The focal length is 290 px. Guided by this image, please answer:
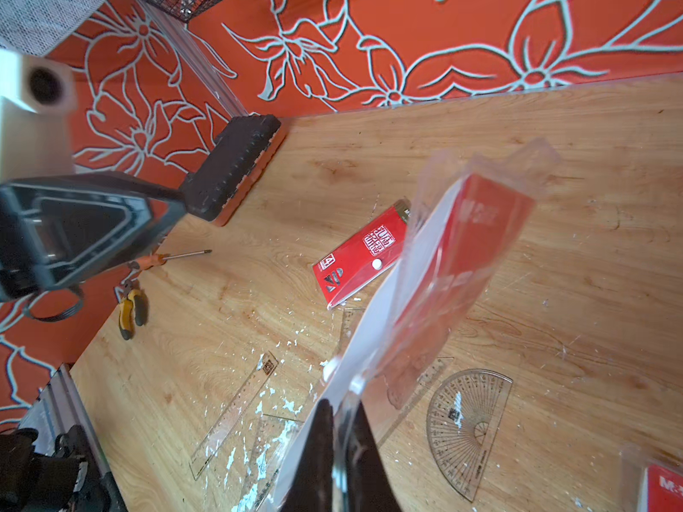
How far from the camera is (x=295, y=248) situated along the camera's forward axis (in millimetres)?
481

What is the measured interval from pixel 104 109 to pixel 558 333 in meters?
0.882

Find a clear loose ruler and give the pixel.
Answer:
(236, 417)

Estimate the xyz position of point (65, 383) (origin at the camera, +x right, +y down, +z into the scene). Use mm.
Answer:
(-573, 246, 598)

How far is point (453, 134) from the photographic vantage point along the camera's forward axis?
44.1 cm

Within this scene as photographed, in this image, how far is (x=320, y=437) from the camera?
77 mm

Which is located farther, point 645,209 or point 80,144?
point 80,144

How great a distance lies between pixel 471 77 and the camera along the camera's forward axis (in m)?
0.461

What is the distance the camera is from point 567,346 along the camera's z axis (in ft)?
0.844

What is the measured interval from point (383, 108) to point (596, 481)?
0.554m

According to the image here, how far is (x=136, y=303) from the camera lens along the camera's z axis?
2.048 ft

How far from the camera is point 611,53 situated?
35.8cm

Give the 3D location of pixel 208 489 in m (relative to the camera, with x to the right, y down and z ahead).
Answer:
(-0.158, 0.258, 0.345)

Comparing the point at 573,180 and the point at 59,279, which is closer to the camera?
the point at 59,279

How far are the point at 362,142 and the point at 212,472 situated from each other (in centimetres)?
51.9

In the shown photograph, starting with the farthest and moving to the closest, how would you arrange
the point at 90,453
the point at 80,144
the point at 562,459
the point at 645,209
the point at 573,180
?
the point at 80,144
the point at 90,453
the point at 573,180
the point at 645,209
the point at 562,459

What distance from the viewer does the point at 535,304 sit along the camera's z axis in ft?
0.931

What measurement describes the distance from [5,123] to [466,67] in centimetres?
53.1
